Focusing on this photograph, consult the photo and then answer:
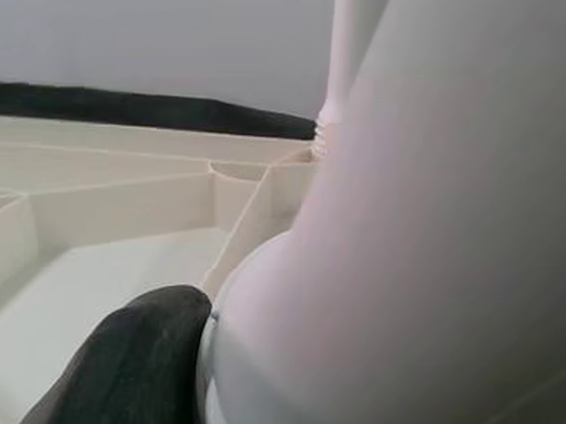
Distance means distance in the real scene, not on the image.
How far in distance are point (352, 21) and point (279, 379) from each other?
0.315 m

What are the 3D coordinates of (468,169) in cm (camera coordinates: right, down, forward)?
(1.6, -0.4, 5.2)

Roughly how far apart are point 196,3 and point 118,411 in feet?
1.899

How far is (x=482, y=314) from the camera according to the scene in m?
0.056

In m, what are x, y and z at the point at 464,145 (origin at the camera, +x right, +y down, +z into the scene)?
(0.015, -0.006, 0.051)

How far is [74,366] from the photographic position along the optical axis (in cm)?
6.6

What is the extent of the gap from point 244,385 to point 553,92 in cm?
4.2

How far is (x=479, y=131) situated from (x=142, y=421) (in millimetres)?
43

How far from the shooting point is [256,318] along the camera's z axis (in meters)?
0.065

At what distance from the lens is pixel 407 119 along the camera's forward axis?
0.054m

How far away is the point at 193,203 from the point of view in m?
0.364

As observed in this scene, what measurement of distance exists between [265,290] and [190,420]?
20 mm

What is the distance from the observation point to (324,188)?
0.061 meters

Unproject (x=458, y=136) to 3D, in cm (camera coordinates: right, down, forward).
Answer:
(1.5, -0.6, 5.1)

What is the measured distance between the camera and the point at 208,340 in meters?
0.075

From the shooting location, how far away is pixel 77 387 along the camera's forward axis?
0.204 feet

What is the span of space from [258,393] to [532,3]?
0.045 meters

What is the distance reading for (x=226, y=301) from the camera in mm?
74
